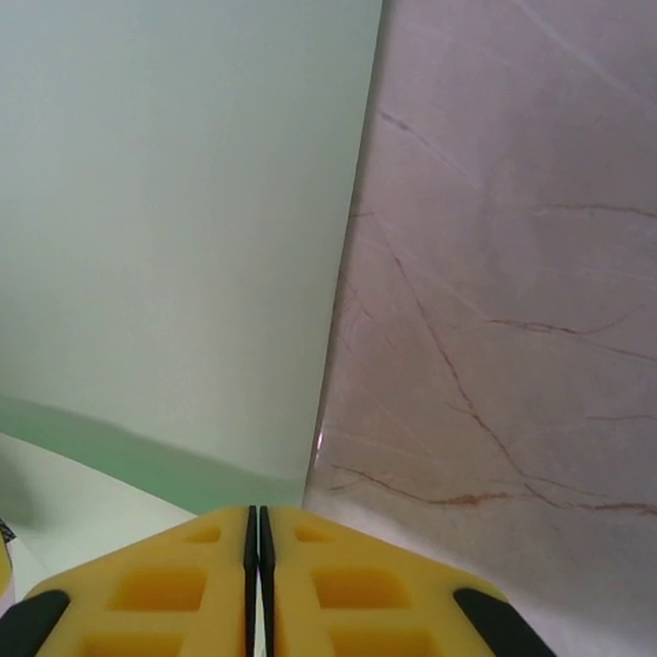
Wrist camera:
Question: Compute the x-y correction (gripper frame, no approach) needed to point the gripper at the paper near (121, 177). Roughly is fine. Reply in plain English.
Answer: Pointing the fingers straight at the paper near (121, 177) calls for a shift of 3 cm left and 5 cm up.

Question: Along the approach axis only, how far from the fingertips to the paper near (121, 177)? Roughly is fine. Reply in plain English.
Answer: Projected onto the approach axis, the distance from the fingertips to the paper near (121, 177) comes to 4 cm.

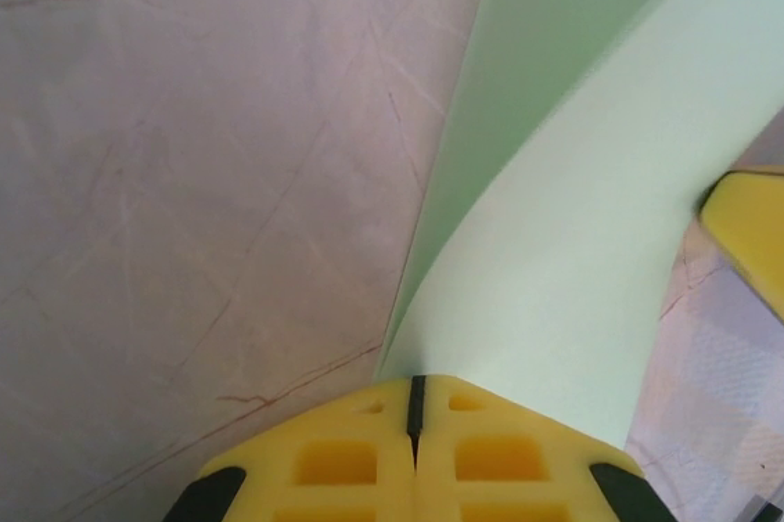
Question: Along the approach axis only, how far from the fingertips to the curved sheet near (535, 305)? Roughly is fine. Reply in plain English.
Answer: Projected onto the approach axis, the distance from the fingertips to the curved sheet near (535, 305) comes to 2 cm.

